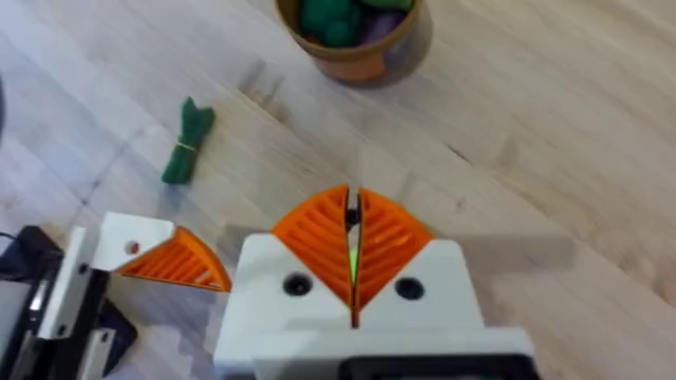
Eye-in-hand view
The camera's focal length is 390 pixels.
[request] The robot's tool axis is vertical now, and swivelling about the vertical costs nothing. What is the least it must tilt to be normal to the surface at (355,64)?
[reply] 88 deg
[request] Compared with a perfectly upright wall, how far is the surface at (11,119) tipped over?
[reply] 90 deg
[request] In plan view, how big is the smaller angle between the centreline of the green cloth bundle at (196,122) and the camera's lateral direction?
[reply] 71 deg
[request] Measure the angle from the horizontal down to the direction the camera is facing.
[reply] 78 deg
